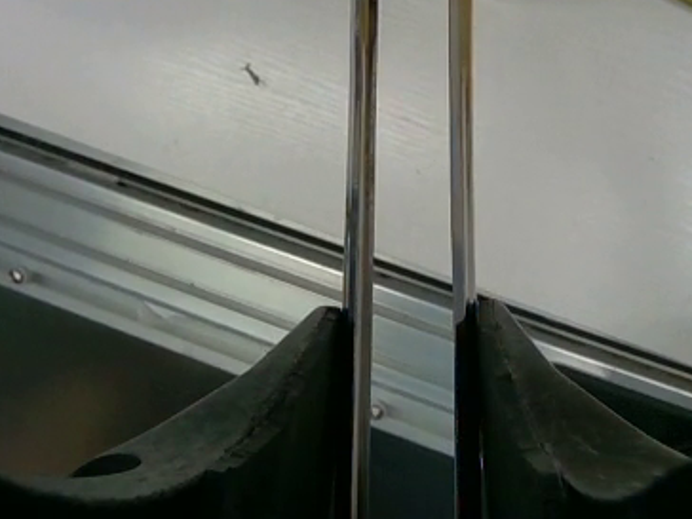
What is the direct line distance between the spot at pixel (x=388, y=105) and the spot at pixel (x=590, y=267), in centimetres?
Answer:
13.0
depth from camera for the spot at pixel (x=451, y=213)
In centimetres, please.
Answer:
38.0
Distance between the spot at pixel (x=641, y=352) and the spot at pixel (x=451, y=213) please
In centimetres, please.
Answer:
12.2
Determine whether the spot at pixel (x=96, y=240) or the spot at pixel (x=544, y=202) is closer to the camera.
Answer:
spot at pixel (x=544, y=202)
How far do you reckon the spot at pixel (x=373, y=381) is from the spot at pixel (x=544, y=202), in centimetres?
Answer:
14.5
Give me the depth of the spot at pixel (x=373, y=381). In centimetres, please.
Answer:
43.5
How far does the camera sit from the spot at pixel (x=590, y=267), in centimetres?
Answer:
36.9
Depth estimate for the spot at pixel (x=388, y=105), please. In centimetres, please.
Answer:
37.6
